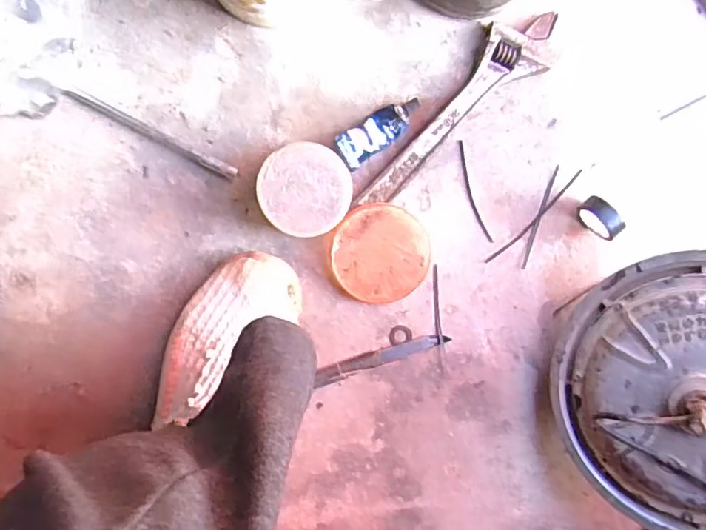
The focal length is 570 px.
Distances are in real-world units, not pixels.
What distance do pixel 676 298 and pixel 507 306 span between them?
0.159 metres

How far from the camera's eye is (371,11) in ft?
1.782

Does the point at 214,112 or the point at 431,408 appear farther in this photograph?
the point at 431,408

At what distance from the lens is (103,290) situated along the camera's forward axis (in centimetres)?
56.2

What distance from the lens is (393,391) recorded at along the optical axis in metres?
0.596

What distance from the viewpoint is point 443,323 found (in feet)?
1.941

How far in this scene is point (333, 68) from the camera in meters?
0.548

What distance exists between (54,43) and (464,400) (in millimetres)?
519

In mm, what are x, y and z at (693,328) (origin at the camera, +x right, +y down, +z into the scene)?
(295, 55, 485)

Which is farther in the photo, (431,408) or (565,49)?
(431,408)

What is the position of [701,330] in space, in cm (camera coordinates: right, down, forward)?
(30.0, 5.6, 48.1)

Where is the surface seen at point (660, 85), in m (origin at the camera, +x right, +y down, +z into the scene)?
(0.316, -0.185, 0.576)

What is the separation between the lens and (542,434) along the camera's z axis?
60.6 cm

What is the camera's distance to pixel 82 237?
55.1 centimetres

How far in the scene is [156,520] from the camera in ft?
0.537

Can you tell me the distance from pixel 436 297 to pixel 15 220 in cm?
41.6

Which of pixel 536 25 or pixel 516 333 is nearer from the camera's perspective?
pixel 536 25

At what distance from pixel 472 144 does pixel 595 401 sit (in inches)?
10.88

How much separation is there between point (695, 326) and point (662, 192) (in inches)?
6.86

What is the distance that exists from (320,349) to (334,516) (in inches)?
7.33

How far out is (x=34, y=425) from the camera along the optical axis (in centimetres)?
56.8
